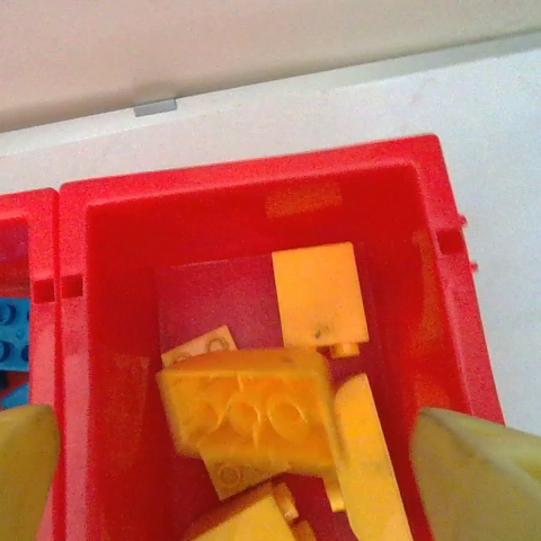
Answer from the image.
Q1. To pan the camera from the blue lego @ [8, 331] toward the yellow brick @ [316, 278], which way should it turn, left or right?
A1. Right

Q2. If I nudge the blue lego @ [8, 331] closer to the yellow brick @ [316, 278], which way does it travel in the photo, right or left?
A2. Right

